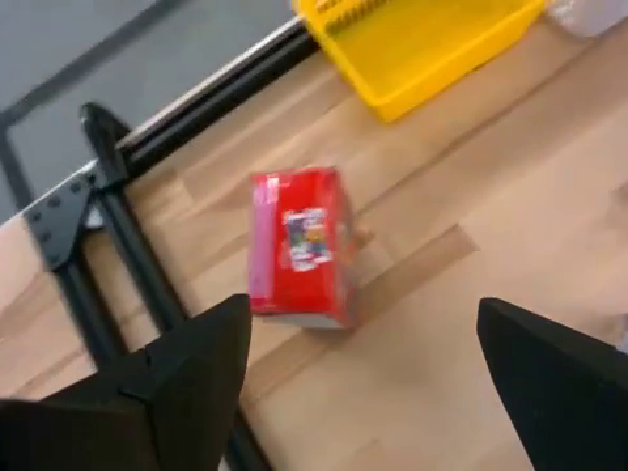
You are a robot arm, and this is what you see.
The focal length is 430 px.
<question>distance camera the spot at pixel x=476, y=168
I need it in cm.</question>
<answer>30.4</answer>
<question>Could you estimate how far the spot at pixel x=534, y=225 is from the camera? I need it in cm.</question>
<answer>28.7</answer>
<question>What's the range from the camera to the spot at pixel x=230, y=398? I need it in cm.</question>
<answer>9.2</answer>
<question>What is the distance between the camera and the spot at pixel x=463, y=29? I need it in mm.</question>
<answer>328</answer>
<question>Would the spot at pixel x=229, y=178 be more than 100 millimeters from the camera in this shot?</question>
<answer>Yes</answer>
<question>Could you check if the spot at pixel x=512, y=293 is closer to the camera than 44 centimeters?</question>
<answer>Yes</answer>
